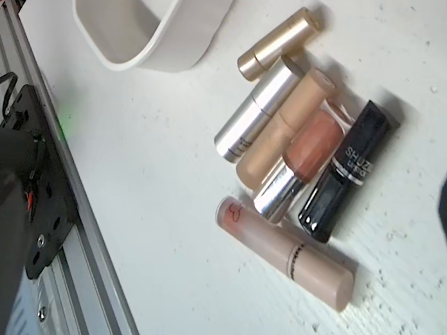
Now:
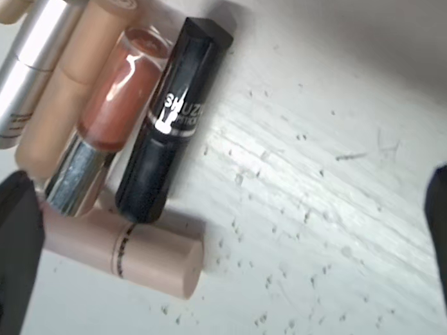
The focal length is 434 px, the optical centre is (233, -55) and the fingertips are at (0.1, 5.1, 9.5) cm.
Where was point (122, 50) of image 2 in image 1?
[322, 112]
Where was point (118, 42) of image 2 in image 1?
[320, 106]
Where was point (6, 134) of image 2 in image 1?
[234, 152]
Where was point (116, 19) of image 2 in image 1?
[322, 91]
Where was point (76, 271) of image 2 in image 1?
[260, 266]
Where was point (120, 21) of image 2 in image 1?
[324, 92]
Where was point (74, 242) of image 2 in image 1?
[262, 241]
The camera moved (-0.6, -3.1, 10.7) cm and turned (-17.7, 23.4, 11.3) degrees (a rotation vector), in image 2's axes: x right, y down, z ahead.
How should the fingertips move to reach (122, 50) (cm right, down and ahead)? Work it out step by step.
In image 1: (322, 112)
Lens distortion: small, but non-square pixels can throw off triangulation
Depth ~ 17.2 cm
Right of the camera ~ -4.4 cm
Down from the camera ~ 3.9 cm
Offset = (right, down, depth) - fingertips = (-4.4, 3.9, 17.2) - (0.1, 5.1, 9.5) = (-4.5, -1.2, 7.7) cm
Would closing now pinch that exact spot? no
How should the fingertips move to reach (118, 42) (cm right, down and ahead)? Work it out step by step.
In image 1: (320, 106)
Lens distortion: small, but non-square pixels can throw off triangulation
Depth ~ 17.5 cm
Right of the camera ~ -4.6 cm
Down from the camera ~ 3.6 cm
Offset = (right, down, depth) - fingertips = (-4.6, 3.6, 17.5) - (0.1, 5.1, 9.5) = (-4.7, -1.5, 8.0) cm
Would closing now pinch that exact spot? no
